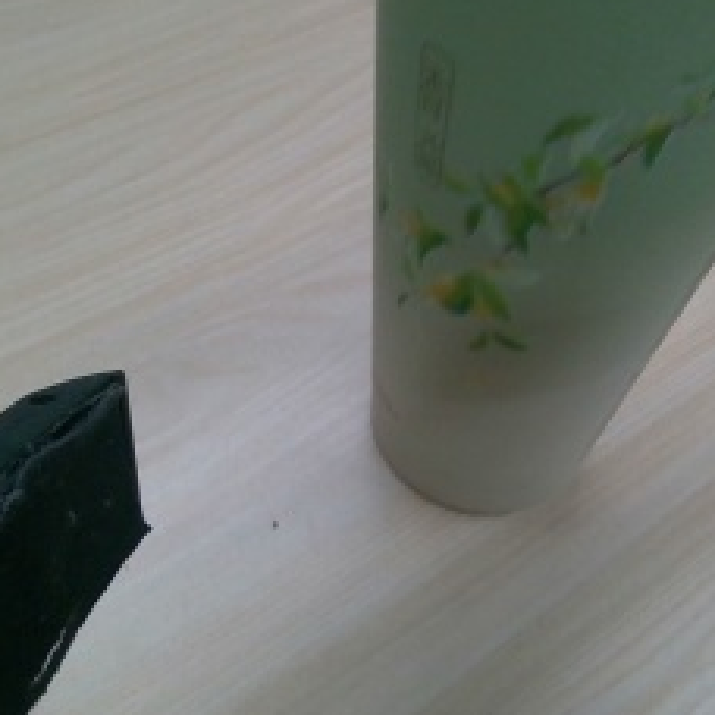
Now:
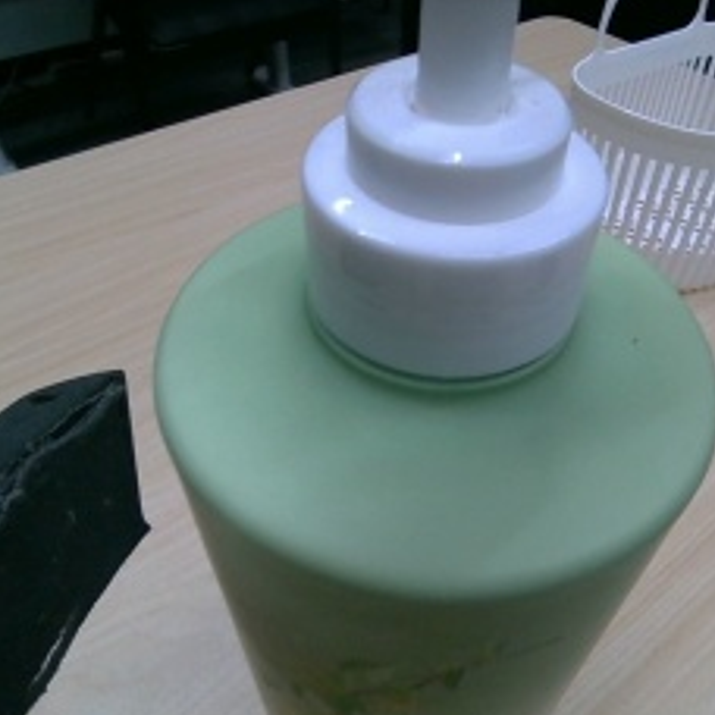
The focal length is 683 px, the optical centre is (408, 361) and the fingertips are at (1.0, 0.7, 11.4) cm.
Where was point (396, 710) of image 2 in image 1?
[579, 212]
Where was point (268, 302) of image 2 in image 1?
out of view
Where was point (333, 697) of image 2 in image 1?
[518, 206]
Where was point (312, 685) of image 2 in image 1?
[494, 197]
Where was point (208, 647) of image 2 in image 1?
[304, 347]
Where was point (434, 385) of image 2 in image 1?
out of view
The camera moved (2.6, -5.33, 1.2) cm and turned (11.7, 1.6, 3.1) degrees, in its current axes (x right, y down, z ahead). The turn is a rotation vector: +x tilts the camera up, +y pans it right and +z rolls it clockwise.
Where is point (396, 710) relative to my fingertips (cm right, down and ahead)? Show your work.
Match in image 1: (579, 212)
Lens distortion: small
With the camera's turn undone = (579, 212) rotated by (-11.7, -1.6, -3.1) degrees = (551, 346)
Parallax in y = 346 − 710 = -364 px
Pixels from centre = 346 − 361 = -15 px
Depth = (focal length × move down − pixels from centre × move ahead) / parallax = (683 × (-5.33) − (-15) × 1.2) / (-364) = (-3640.39 − (-18)) / (-364) = -3622.39 / (-364) = 10.0 cm
Right of the camera = (x − centre x) × depth / focal length = (396 − 408) × 10.0 / 683 = -0.2 cm
Down from the camera = (y − centre y) × depth / focal length = (710 − 361) × 10.0 / 683 = 5.1 cm
From the fingertips = (right, down, depth) − fingertips = (-0.2, 5.1, 10.0) − (1.0, 0.7, 11.4) = (-1.2, 4.4, -1.4) cm
Between the fingers? no
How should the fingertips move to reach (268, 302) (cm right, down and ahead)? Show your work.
Match in image 1: out of view, so can't triangulate
Depth by eye ≈ 8.5 cm
Right of the camera = (x − centre x) × depth / focal length = (268 − 408) × 8.5 / 683 = -1.7 cm
Down from the camera = (y − centre y) × depth / focal length = (302 − 361) × 8.5 / 683 = -0.7 cm
From the fingertips = (right, down, depth) − fingertips = (-1.7, -0.7, 8.5) − (1.0, 0.7, 11.4) = (-2.7, -1.4, -2.9) cm
Between the fingers? no
